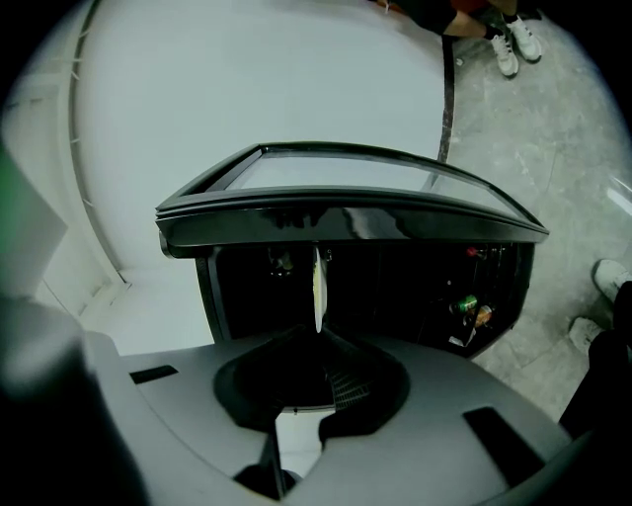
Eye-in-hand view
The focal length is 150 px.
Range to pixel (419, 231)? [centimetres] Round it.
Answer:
13 cm
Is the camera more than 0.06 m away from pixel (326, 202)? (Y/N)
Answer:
Y
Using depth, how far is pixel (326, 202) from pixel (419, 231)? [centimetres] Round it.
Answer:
10 cm
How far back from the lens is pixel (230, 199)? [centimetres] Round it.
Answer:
10 cm
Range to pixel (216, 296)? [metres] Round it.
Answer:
0.17 m
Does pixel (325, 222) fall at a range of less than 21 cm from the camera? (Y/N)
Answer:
Y
